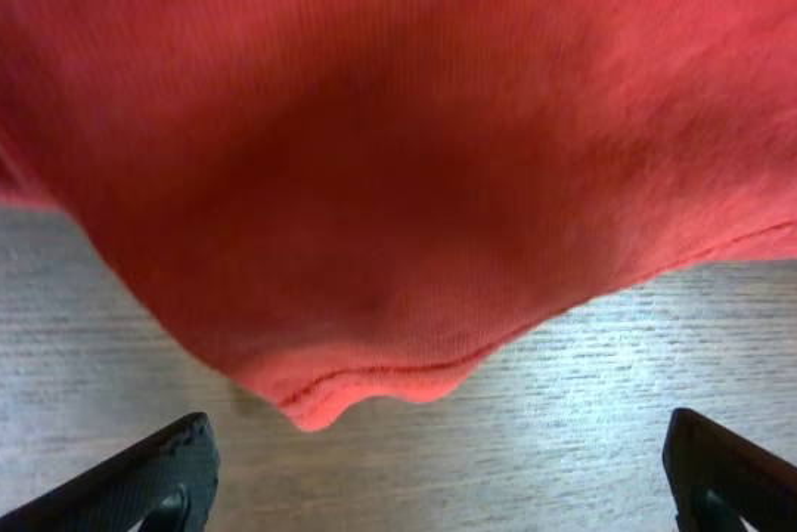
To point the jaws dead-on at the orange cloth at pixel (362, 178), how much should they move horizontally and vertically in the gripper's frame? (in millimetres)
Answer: 13 millimetres left, then 49 millimetres up
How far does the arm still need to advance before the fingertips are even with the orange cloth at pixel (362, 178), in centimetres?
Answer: 1.2 centimetres
